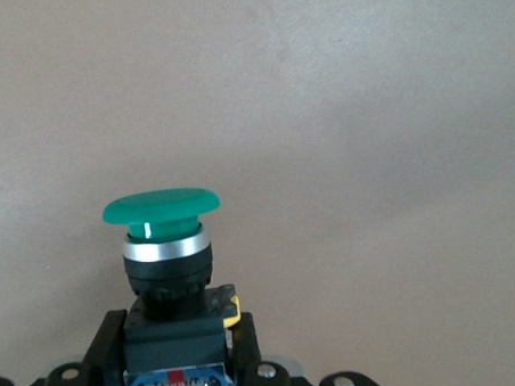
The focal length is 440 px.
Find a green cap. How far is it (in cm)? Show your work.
Position in the image: (157, 216)
Endpoints: (107, 222), (212, 210)
Span in the image = sqrt((212 - 107)**2 + (222 - 210)**2) = 106 px
True span ~ 3.5 cm
Depth = focal length * true span / span in the image = 440 * 3.5 / 106 = 14.5 cm
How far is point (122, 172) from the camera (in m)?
0.29
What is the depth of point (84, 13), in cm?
27.6
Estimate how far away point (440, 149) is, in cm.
27.6
